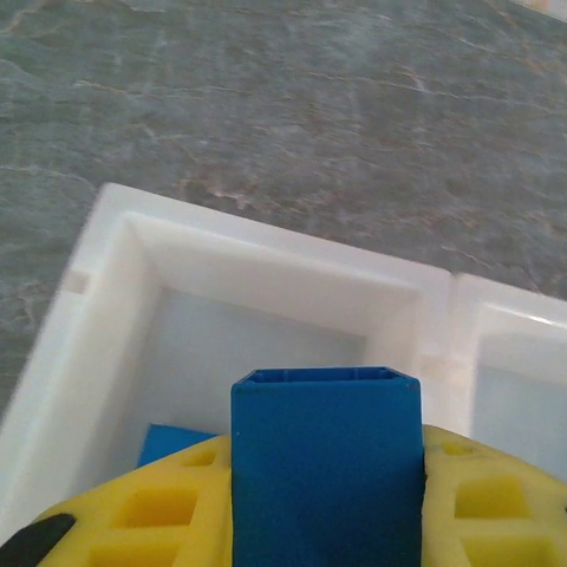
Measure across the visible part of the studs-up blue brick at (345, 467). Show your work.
Real size ≈ 3.1 cm
Edge pixels: (232, 467), (423, 467)
Size in the image = 423 - 232 = 191 px
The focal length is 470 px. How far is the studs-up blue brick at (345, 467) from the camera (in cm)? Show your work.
Depth = focal length × real size / size in the image = 470 × 3.1 / 191 = 7.6 cm
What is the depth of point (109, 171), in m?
0.235
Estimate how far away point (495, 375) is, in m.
0.230
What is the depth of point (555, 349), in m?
0.176
